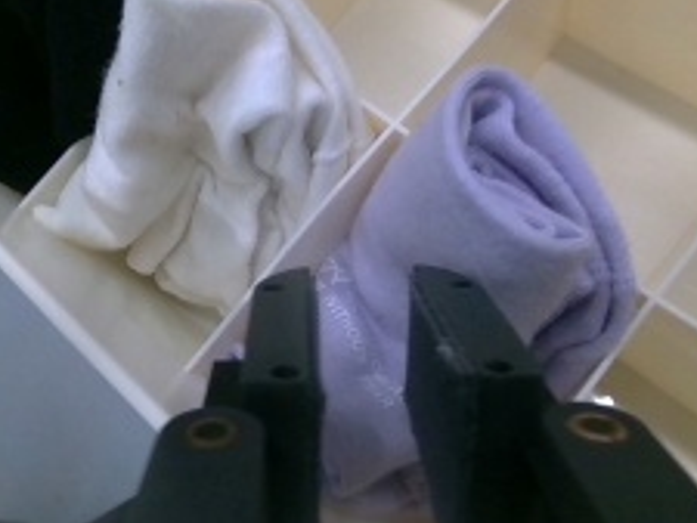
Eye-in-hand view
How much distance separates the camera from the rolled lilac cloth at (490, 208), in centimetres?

9.8 centimetres

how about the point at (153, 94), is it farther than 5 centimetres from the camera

yes

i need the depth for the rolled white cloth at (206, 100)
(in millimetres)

133 millimetres

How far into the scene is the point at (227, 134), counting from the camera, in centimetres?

12.3 centimetres

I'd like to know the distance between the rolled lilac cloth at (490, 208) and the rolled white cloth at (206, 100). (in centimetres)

6.4 centimetres

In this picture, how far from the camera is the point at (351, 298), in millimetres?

116 millimetres

